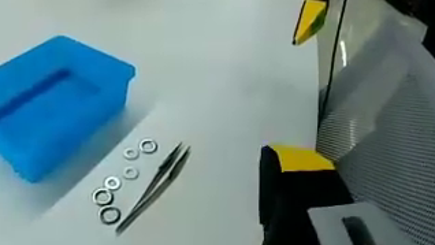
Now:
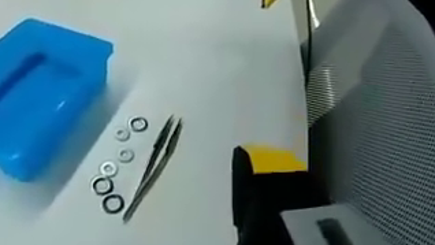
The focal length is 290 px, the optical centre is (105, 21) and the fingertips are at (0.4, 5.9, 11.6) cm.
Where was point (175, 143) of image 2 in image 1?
[180, 168]
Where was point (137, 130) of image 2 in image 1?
[146, 152]
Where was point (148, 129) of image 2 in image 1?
[157, 152]
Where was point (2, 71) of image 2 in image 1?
[28, 79]
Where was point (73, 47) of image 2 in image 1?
[98, 66]
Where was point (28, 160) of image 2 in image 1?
[38, 163]
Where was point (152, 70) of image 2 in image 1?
[171, 98]
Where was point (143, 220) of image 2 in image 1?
[139, 233]
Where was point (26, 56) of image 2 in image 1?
[53, 69]
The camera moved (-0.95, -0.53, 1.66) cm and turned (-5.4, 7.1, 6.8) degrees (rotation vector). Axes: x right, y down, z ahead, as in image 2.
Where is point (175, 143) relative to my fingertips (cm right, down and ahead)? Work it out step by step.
Same point in image 1: (180, 168)
Lens distortion: too large to triangulate
Depth ≈ 25.6 cm
Right of the camera ≈ 6.8 cm
Down from the camera ≈ 11.7 cm
Offset = (right, down, depth) - fingertips = (6.8, 11.7, 25.6) - (0.4, 5.9, 11.6) = (6.4, 5.8, 14.0) cm
Between the fingers? no
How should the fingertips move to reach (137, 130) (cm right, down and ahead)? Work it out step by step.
Same point in image 1: (146, 152)
Lens distortion: too large to triangulate
Depth ≈ 27.1 cm
Right of the camera ≈ 3.2 cm
Down from the camera ≈ 10.8 cm
Offset = (right, down, depth) - fingertips = (3.2, 10.8, 27.1) - (0.4, 5.9, 11.6) = (2.8, 4.9, 15.5) cm
Between the fingers? no
